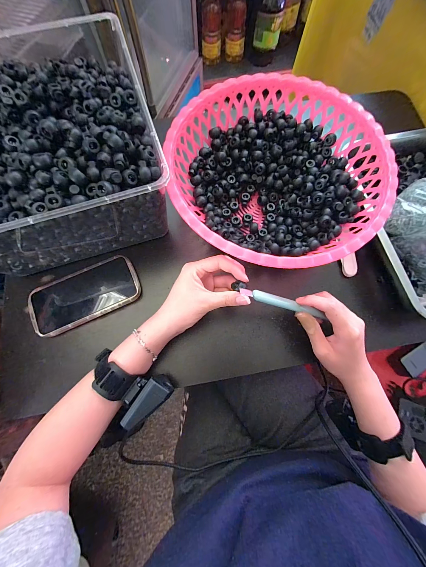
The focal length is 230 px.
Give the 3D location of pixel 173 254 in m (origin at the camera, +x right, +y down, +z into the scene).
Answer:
(-0.073, -0.053, 0.416)

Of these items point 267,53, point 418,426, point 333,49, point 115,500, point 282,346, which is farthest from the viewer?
point 267,53

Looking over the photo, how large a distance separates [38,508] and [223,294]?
292 millimetres

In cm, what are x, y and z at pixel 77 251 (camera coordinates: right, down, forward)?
(-20.2, -4.8, 33.7)

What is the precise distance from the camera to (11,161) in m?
0.258

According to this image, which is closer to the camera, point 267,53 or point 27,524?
point 27,524

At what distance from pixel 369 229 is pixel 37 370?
0.483 m

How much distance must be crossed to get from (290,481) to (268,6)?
2006 mm

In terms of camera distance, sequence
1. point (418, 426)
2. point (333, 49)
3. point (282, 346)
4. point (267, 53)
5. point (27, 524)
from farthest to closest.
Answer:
1. point (267, 53)
2. point (333, 49)
3. point (418, 426)
4. point (282, 346)
5. point (27, 524)

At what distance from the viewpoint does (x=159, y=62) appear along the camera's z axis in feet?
3.623

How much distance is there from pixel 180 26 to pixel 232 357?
56.12 inches

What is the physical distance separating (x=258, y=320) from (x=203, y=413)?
243 millimetres

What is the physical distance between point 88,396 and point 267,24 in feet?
6.428

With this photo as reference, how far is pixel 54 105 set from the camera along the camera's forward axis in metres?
0.282

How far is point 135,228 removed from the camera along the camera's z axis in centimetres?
32.8

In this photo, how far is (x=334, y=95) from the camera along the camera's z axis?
33.7 centimetres

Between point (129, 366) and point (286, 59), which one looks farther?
point (286, 59)

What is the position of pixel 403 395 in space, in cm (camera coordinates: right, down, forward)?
(48.6, 28.6, 57.8)

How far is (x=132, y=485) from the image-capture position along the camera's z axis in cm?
93.4

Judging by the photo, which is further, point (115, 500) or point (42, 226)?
point (115, 500)

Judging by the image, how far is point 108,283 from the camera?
523 mm

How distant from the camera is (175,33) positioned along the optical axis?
1025 millimetres

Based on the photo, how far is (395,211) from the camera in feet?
1.155
